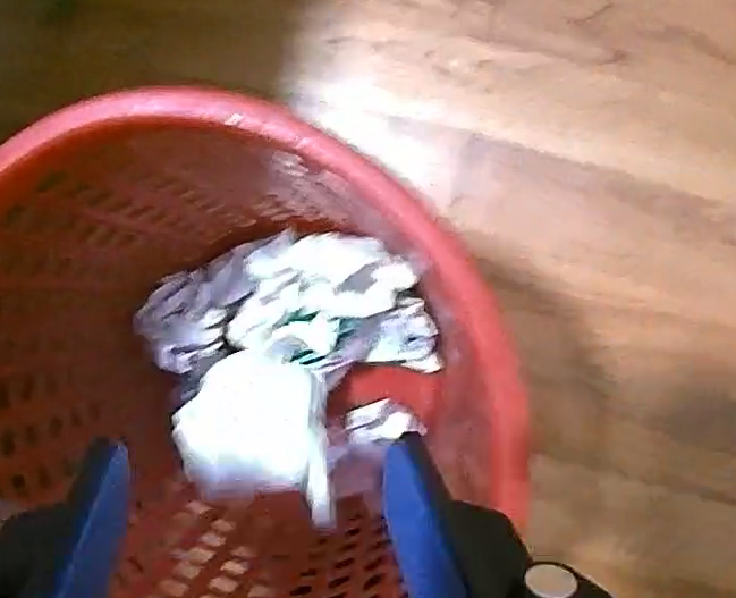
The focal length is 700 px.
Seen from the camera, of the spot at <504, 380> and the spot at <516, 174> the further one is the spot at <516, 174>.
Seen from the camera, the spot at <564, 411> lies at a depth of 477 mm.
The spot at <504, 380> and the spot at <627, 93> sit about 326 mm from each other.
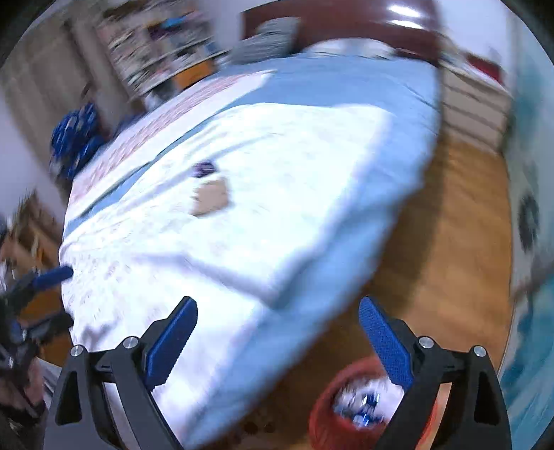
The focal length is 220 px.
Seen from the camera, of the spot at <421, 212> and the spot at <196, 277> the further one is the spot at <421, 212>.
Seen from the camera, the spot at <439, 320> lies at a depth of 548 mm.
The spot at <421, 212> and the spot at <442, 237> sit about 154 mm from each other.
